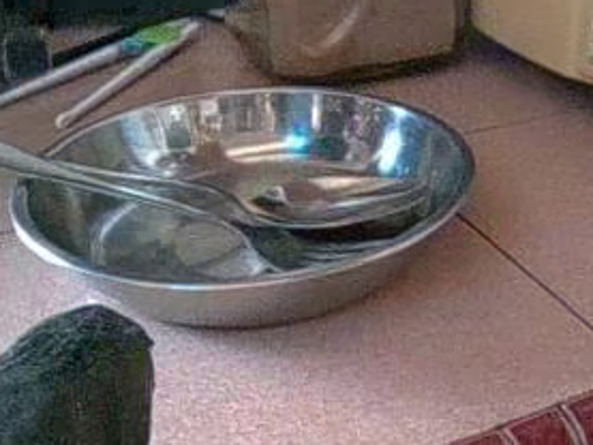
Out of pixel [240, 259] and pixel [343, 394], which one is the farther away? Reply in plain English.

Pixel [240, 259] is farther.

Can you tell how far pixel [270, 424] is from the camera? Reply in plain English.

It's 241 millimeters away.

Which one is more distant from the lens: pixel [249, 321] or pixel [392, 39]? Reply in plain English.

Pixel [392, 39] sits farther back.

